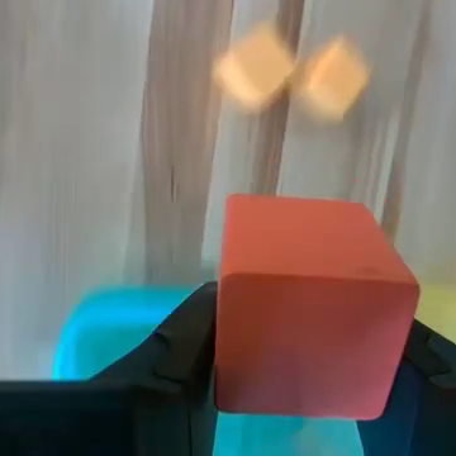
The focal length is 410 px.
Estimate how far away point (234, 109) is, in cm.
24.3
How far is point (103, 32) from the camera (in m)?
0.209
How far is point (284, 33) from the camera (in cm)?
24.6
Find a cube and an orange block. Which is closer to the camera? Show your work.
Cube: pixel (255, 69), depth: about 21.4 cm
Orange block: pixel (319, 289), depth: about 6.3 cm
Depths: 6.3 < 21.4
Answer: orange block
